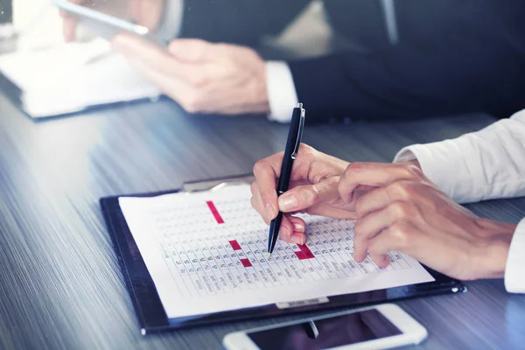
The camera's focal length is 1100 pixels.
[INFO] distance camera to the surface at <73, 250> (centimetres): 90
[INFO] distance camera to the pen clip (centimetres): 92
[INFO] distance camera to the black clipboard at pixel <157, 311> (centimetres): 81
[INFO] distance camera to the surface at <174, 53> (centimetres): 123
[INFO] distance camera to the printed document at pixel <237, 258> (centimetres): 88
